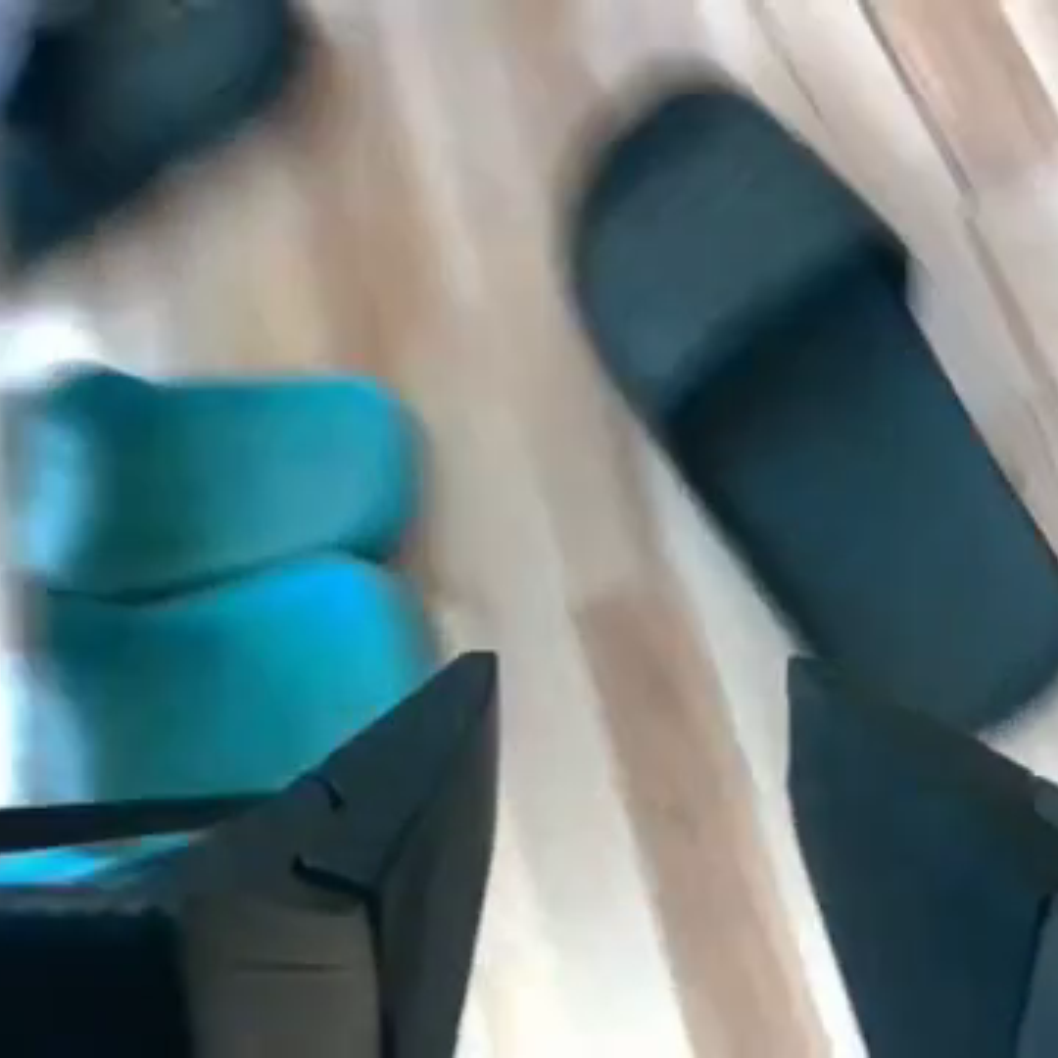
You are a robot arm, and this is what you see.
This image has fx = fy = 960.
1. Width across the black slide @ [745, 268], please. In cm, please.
approx. 8 cm
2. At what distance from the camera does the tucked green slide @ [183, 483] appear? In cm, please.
approx. 37 cm
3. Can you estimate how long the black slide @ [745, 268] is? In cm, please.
approx. 23 cm
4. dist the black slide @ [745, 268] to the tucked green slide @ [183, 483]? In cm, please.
approx. 23 cm
